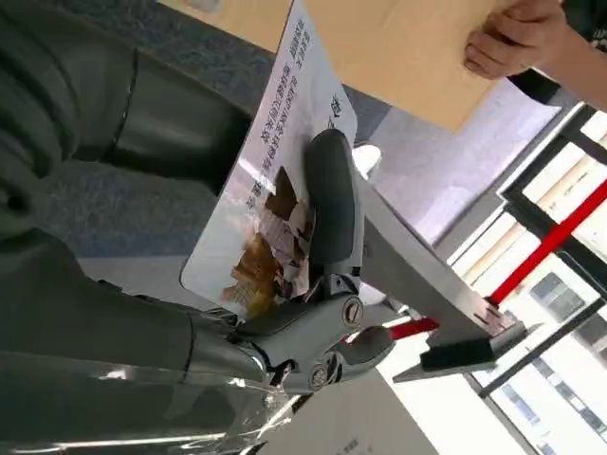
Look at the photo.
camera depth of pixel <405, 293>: 121.6 centimeters
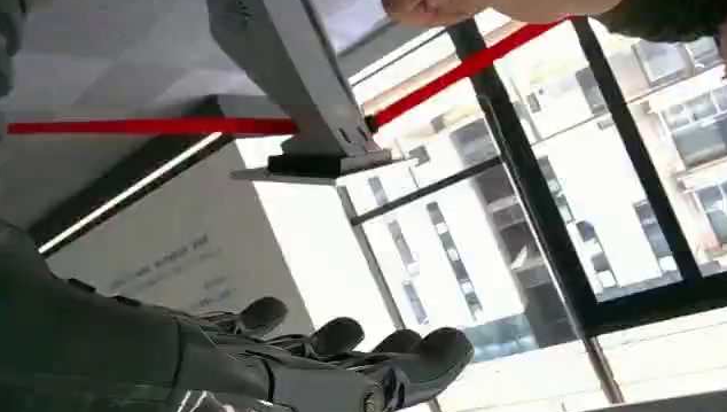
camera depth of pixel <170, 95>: 276.9 centimeters
